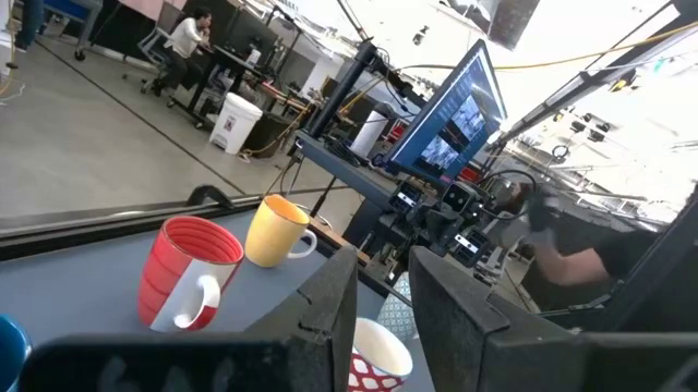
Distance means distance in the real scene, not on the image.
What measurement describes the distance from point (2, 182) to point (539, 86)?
4.880 metres

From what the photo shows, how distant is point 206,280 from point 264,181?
4014 millimetres

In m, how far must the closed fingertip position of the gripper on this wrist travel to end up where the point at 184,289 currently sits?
0.296

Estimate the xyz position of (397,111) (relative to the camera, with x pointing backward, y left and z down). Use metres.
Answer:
(-1.569, -0.201, -0.391)

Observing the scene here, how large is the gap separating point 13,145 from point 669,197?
6.488 meters

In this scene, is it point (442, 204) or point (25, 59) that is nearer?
point (442, 204)

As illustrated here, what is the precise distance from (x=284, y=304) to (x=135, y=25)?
240.20 inches

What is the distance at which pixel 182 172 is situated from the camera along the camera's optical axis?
3.124 metres

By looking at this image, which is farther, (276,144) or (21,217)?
(276,144)

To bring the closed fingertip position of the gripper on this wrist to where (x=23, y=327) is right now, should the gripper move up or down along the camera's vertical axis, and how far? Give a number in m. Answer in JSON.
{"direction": "down", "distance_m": 0.089}

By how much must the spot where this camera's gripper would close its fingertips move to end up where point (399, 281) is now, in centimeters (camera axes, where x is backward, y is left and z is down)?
(-62.7, -8.9, 15.2)

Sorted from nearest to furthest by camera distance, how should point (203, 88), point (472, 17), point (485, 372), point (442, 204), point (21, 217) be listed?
point (485, 372) < point (442, 204) < point (21, 217) < point (472, 17) < point (203, 88)

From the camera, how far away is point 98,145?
2.690 metres

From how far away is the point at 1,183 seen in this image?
1743 millimetres

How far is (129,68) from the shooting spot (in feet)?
17.157

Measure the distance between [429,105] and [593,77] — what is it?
2.839m

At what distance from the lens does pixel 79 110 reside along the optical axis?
121.21 inches

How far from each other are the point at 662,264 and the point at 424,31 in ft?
14.911

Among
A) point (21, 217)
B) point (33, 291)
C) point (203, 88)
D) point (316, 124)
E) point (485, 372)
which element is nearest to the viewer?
point (485, 372)

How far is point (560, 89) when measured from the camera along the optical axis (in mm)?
3647

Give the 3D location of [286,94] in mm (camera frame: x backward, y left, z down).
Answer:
(-5204, 973, -1554)

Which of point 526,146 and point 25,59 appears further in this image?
point 526,146

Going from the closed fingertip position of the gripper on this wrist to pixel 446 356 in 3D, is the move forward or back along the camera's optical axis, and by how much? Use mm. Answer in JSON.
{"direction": "back", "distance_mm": 32}

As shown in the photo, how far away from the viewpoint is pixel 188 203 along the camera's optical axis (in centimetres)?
67.9

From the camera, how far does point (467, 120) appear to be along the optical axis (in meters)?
1.387

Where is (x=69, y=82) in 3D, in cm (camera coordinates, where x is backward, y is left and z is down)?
(-354.3, 287.2, -119.1)

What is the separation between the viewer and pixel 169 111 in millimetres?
4579
